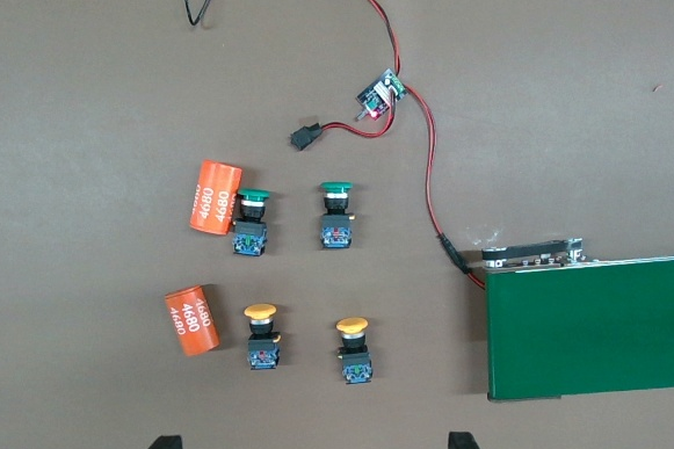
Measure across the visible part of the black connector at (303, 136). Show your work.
Actual span ≈ 3.9 cm
Edge pixels: (294, 146), (317, 123)
Apparent span = √((317 − 294)² + (146 − 123)²) = 33 px
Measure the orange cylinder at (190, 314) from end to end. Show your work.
Actual span ≈ 7.9 cm
Edge pixels: (182, 290), (203, 351)
Apparent span = √((203 − 182)² + (351 − 290)²) = 65 px
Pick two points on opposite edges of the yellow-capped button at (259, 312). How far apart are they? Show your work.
Actual span ≈ 3.8 cm
Edge pixels: (244, 312), (275, 312)
Apparent span = 275 − 244 = 31 px
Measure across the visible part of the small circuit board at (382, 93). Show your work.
Actual span ≈ 6.2 cm
Edge pixels: (357, 116), (398, 80)
Apparent span = √((398 − 357)² + (116 − 80)²) = 55 px
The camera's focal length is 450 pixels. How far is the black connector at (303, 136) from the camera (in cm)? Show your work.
Depth = focal length × actual span ÷ apparent span = 450 × 3.9 ÷ 33 = 53.2 cm
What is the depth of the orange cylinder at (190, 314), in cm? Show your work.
Depth = focal length × actual span ÷ apparent span = 450 × 7.9 ÷ 65 = 54.7 cm
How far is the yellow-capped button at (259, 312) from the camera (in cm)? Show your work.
Depth = focal length × actual span ÷ apparent span = 450 × 3.8 ÷ 31 = 55.2 cm
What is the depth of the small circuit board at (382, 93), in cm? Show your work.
Depth = focal length × actual span ÷ apparent span = 450 × 6.2 ÷ 55 = 50.7 cm
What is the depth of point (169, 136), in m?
0.55
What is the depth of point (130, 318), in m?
0.58
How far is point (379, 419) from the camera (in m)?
0.60
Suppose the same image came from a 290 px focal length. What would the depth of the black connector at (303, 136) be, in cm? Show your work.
Depth = focal length × actual span ÷ apparent span = 290 × 3.9 ÷ 33 = 34.3 cm
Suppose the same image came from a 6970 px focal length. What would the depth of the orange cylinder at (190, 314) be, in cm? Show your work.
Depth = focal length × actual span ÷ apparent span = 6970 × 7.9 ÷ 65 = 847.1 cm
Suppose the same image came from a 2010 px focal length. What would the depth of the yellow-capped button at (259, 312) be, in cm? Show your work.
Depth = focal length × actual span ÷ apparent span = 2010 × 3.8 ÷ 31 = 246.4 cm
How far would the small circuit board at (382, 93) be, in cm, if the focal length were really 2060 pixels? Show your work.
Depth = focal length × actual span ÷ apparent span = 2060 × 6.2 ÷ 55 = 232.2 cm
